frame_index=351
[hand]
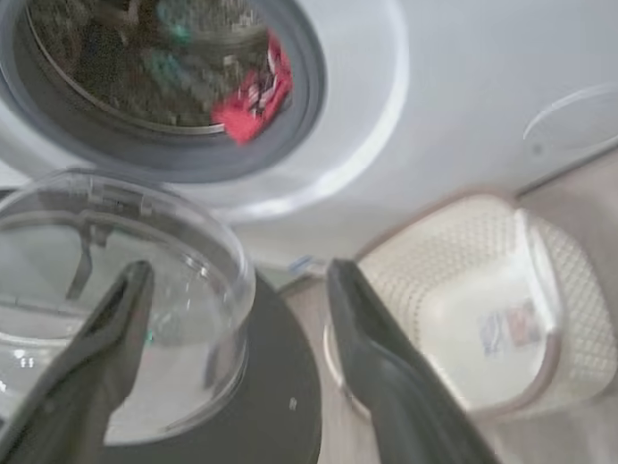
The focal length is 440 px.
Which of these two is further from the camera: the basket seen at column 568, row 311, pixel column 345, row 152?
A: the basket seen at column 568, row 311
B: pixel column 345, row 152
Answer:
B: pixel column 345, row 152
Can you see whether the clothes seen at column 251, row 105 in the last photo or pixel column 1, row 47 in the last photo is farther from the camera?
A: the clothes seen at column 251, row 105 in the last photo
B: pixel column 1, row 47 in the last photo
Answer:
A: the clothes seen at column 251, row 105 in the last photo
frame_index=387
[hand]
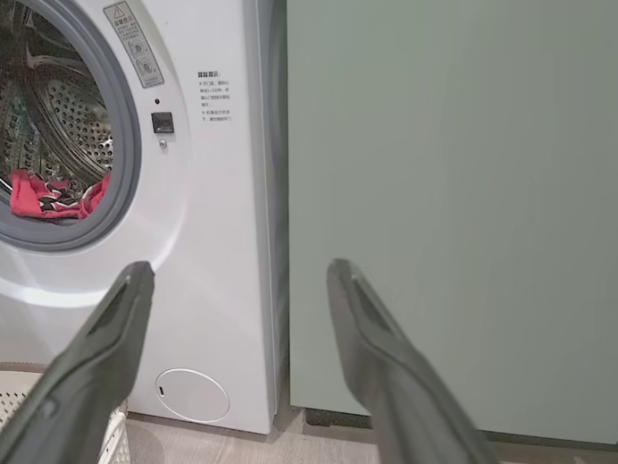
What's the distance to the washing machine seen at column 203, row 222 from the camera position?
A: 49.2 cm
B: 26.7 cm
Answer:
A: 49.2 cm
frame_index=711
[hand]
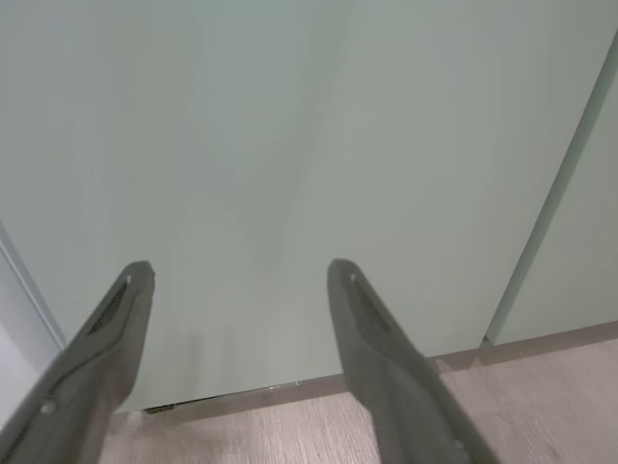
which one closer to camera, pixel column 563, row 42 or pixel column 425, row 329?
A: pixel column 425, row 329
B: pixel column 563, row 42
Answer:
B: pixel column 563, row 42
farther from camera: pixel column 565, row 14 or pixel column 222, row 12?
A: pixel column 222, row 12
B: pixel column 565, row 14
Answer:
B: pixel column 565, row 14
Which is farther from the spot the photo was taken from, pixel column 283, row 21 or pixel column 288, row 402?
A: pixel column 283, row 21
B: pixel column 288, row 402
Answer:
B: pixel column 288, row 402
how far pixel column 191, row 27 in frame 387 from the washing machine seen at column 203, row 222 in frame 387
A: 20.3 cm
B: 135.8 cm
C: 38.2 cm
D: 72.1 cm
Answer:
A: 20.3 cm
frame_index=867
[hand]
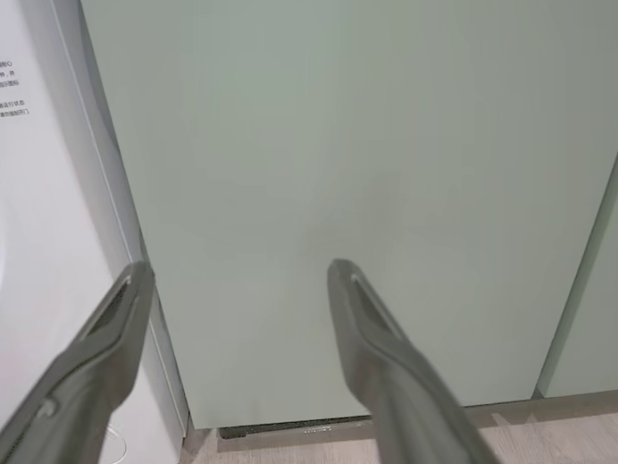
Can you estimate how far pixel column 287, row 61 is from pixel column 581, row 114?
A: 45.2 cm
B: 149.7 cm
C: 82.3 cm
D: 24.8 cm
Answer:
D: 24.8 cm
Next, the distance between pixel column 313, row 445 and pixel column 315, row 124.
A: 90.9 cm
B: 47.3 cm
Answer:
B: 47.3 cm
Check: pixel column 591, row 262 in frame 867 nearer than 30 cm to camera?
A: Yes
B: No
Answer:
B: No
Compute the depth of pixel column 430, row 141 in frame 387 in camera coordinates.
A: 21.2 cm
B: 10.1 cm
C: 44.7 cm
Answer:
C: 44.7 cm
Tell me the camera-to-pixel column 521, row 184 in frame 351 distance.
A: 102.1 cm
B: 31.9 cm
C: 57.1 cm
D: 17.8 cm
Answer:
C: 57.1 cm
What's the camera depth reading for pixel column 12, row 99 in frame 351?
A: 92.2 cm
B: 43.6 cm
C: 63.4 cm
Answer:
B: 43.6 cm
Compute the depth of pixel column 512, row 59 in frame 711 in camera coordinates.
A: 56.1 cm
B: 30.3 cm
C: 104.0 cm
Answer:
B: 30.3 cm
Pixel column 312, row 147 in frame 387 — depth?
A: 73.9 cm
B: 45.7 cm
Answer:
B: 45.7 cm
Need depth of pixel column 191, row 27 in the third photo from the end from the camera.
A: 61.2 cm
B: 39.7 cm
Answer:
B: 39.7 cm
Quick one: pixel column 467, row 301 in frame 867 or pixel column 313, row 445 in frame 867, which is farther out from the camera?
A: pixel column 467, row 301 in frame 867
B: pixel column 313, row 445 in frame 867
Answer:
B: pixel column 313, row 445 in frame 867
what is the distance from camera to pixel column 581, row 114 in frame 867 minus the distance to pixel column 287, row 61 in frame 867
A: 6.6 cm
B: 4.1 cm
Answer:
A: 6.6 cm
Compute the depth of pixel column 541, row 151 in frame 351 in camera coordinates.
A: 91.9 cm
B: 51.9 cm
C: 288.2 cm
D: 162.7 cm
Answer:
B: 51.9 cm
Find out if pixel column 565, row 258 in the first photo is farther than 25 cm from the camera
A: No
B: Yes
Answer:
B: Yes
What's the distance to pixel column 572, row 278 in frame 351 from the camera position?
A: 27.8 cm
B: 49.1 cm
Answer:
B: 49.1 cm
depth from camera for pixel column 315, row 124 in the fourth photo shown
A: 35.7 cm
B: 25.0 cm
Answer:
A: 35.7 cm
